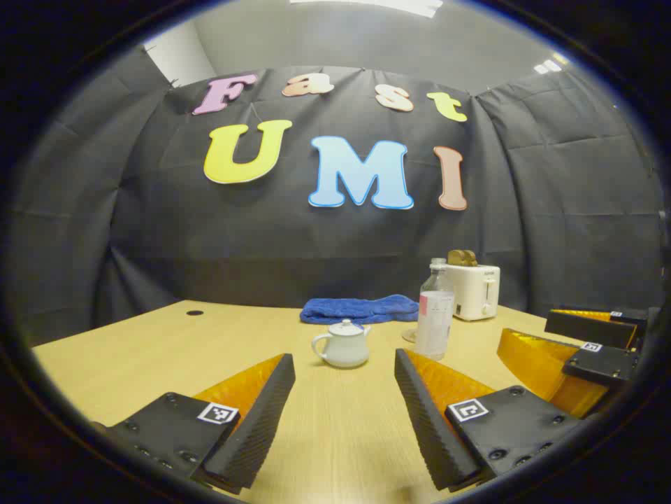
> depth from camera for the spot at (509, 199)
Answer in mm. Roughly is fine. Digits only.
729
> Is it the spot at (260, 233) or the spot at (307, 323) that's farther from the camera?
spot at (260, 233)
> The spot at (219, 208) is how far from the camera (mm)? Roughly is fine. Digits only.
726
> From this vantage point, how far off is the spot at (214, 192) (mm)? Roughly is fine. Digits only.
725
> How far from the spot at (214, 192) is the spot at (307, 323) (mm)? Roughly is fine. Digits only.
622
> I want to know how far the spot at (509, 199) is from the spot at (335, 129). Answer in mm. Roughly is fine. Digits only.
813
